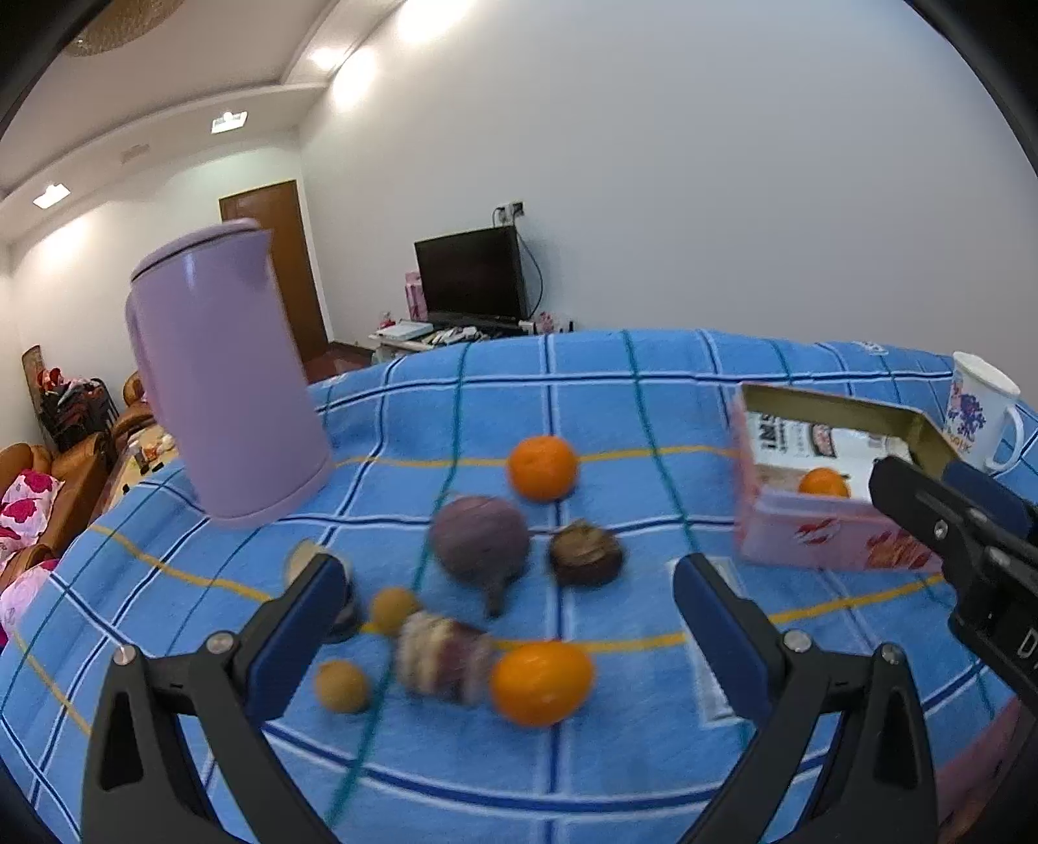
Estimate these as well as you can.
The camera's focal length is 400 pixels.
Question: To get the tall lilac jug near (221,371) sliding away from the dark television near (470,271), which side of it do I hit, right or left, camera view?
1. right 2. left
Answer: 1

Question: With y measured upward from the image's bottom edge, is the y of the purple fruit near (481,537) greater than the y of the dark television near (470,271)?
1. yes 2. no
Answer: 2

Question: If the image were wrongly displayed as its mirror image, which way would one look from the tall lilac jug near (221,371) to find the purple fruit near (481,537), right or left?
1. left 2. right
Answer: 1

Question: If the tall lilac jug near (221,371) is ranked as less distant from the camera than the dark television near (470,271), is that ranking correct or wrong?
1. wrong 2. correct
Answer: 2

Question: If each object's y is its pixel distance from the top edge of the image, which is nearer zero, the dark television near (470,271) or the purple fruit near (481,537)?
1. the dark television 2. the purple fruit
Answer: 1

